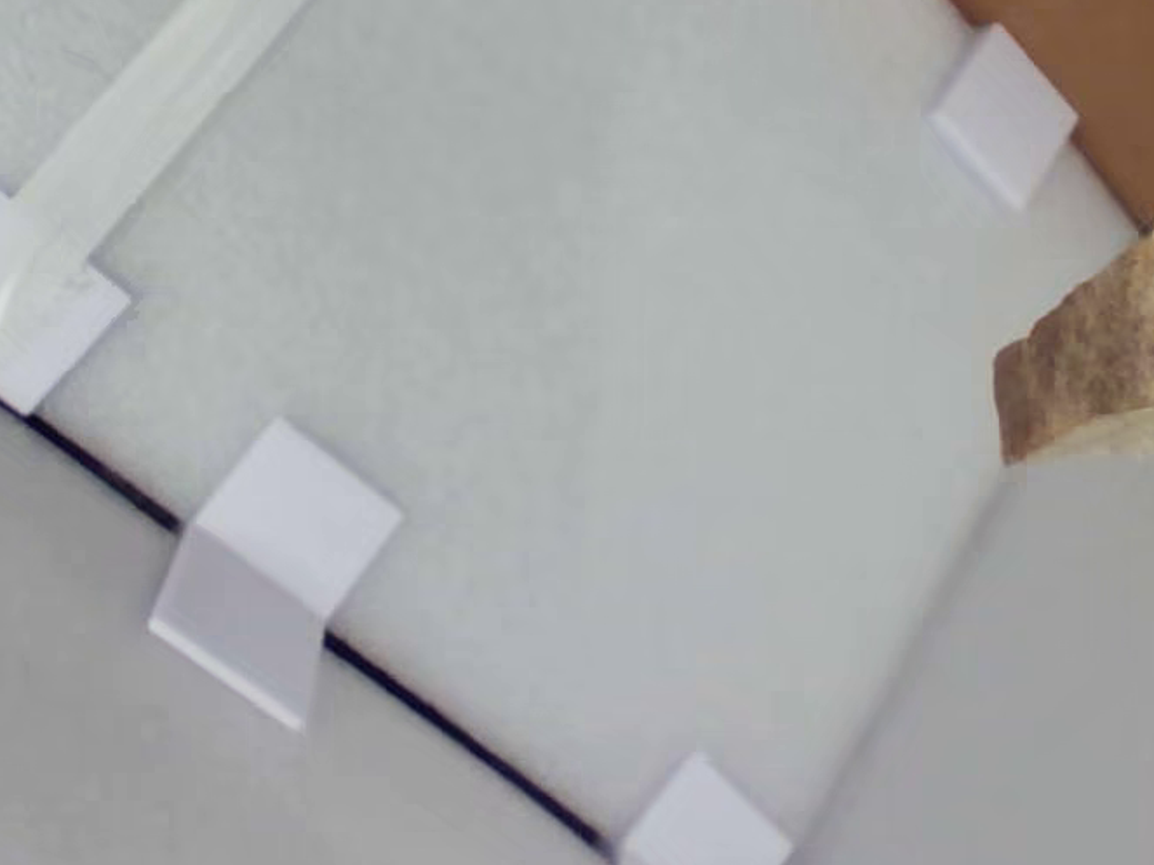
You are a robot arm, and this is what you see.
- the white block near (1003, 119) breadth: 7.9 centimeters
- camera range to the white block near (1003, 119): 71.1 centimeters
